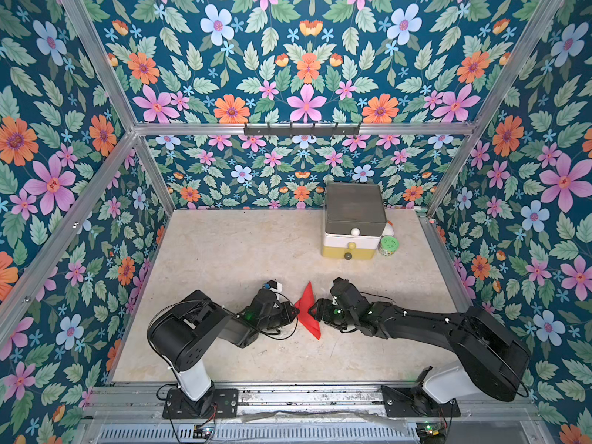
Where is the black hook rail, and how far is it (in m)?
(268, 130), 0.946 m
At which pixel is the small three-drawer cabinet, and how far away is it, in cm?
(355, 218), 91.8 cm
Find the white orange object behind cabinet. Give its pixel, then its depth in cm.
(389, 229), 109.5 cm
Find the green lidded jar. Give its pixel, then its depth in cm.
(388, 245), 104.5 cm
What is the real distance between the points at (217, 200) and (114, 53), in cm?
61.0
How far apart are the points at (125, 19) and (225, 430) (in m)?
1.122
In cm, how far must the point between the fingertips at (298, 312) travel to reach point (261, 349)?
17.0
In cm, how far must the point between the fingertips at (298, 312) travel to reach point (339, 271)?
22.7
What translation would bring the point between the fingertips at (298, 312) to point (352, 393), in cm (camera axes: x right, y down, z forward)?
14.7, 19.0, -14.9
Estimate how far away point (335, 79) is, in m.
0.834
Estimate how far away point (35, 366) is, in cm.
61.5
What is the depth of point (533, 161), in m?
0.751
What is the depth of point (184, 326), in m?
0.501
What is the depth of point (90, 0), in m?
0.694
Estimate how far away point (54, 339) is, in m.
0.668
